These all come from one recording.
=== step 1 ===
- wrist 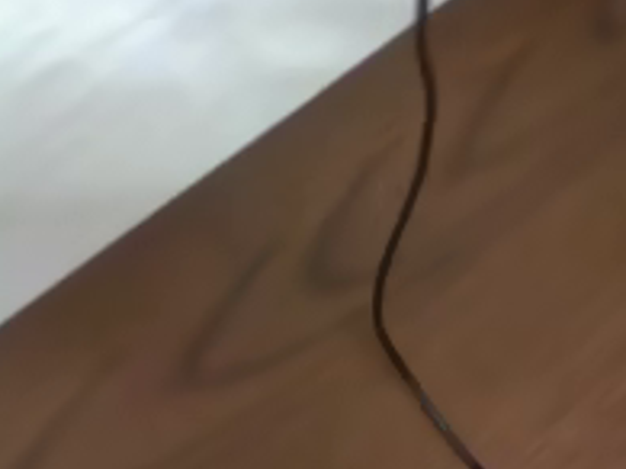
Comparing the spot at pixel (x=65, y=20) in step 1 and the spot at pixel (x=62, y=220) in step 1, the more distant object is the spot at pixel (x=62, y=220) in step 1.
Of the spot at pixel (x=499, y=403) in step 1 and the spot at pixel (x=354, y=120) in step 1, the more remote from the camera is the spot at pixel (x=354, y=120) in step 1.
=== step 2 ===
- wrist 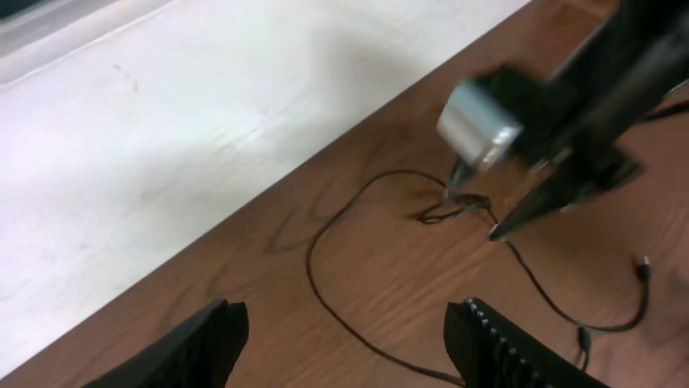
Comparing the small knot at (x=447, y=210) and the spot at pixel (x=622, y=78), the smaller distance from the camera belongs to the spot at pixel (x=622, y=78).
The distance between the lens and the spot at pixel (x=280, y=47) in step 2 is 47.5 centimeters.
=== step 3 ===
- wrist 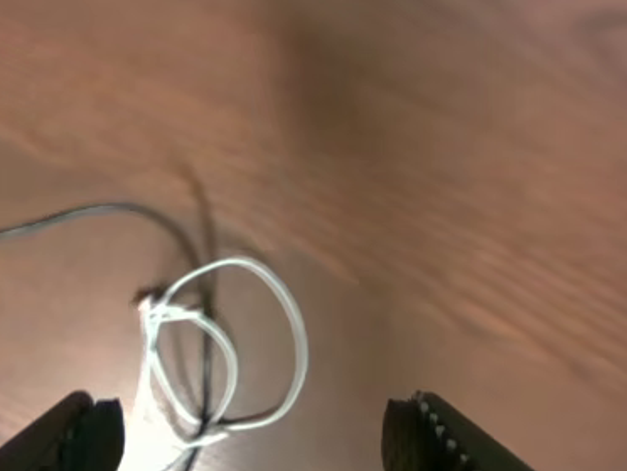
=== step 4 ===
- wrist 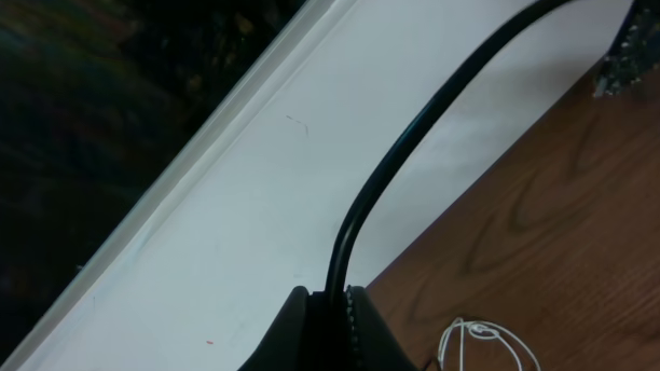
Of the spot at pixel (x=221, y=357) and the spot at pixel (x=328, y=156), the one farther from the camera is the spot at pixel (x=221, y=357).
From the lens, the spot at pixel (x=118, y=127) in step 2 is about 40.1 centimeters away.
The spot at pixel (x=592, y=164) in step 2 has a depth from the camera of 19.9 centimeters.
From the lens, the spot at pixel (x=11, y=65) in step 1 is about 52.1 centimeters away.
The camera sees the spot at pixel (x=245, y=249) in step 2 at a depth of 59.5 centimeters.
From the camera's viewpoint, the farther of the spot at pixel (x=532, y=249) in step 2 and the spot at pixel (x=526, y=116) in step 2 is the spot at pixel (x=532, y=249) in step 2.
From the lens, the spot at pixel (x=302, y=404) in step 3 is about 39.2 centimeters away.
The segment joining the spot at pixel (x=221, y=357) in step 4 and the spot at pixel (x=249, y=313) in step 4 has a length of 10.7 centimeters.
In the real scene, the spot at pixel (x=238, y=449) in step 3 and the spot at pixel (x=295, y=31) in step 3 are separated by 30.8 centimeters, point to point.
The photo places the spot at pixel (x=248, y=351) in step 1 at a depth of 60.4 centimeters.
